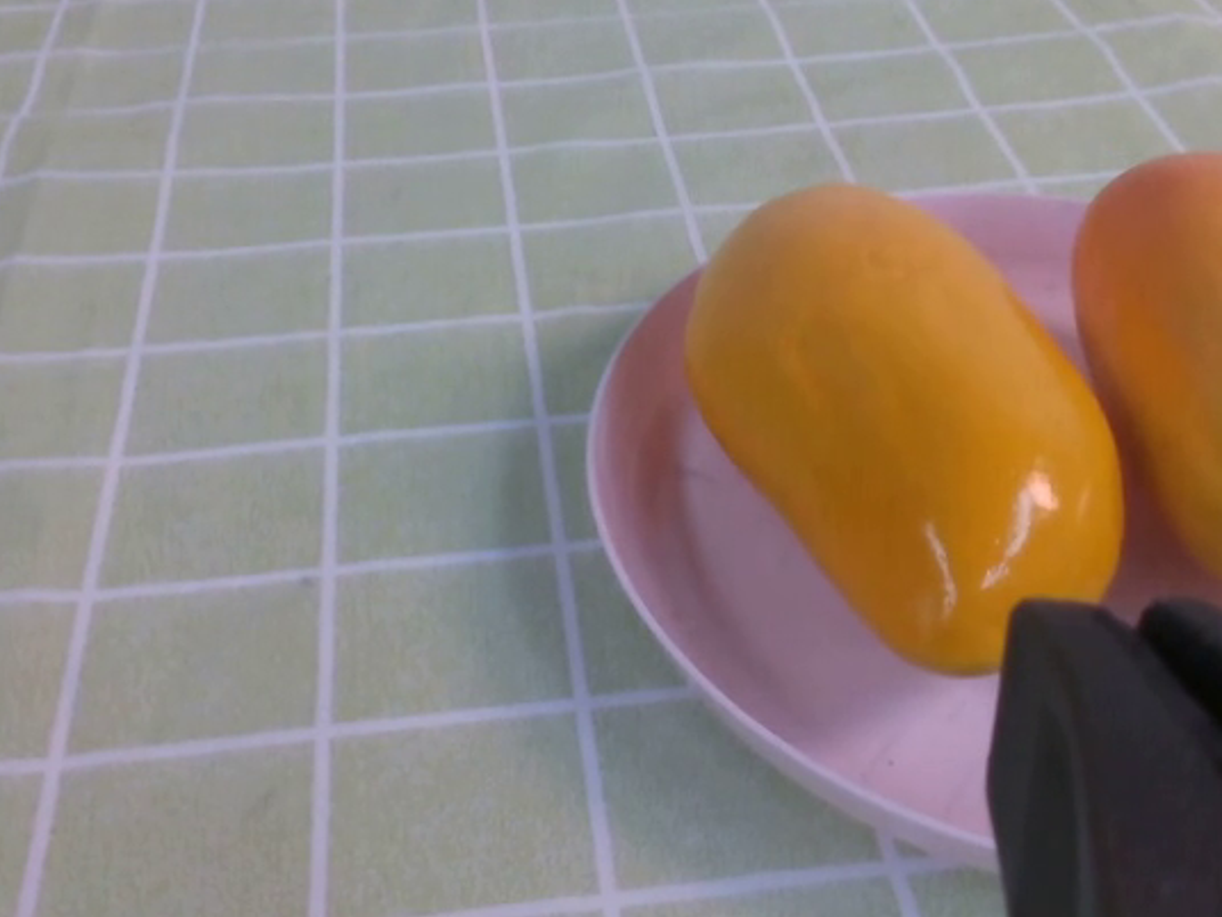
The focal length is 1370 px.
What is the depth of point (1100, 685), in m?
0.093
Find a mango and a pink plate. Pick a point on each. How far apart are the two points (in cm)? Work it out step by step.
Mango: at (869, 368), depth: about 24.4 cm
Pink plate: at (883, 735), depth: about 24.8 cm
Offset in the image plane: about 6.6 cm
Depth offset = 24.8 - 24.4 = 0.4 cm
Straight-line distance = sqrt(offset in the image plane^2 + depth offset^2) = sqrt(6.6^2 + 0.4^2) = 6.6 cm
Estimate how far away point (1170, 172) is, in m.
0.279
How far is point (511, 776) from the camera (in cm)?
24.6
